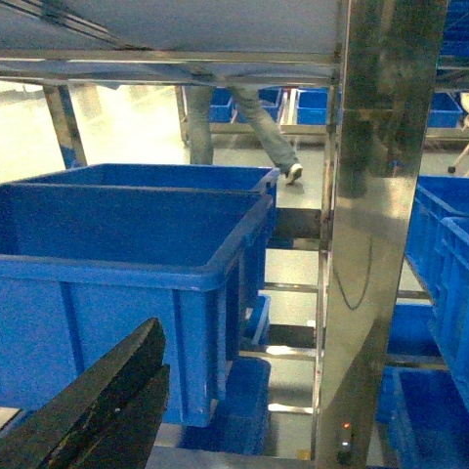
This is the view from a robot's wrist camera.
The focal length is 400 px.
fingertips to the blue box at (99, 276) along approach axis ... 7.7 in
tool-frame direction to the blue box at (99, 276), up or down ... down
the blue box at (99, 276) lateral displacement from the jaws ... left 6.7 in
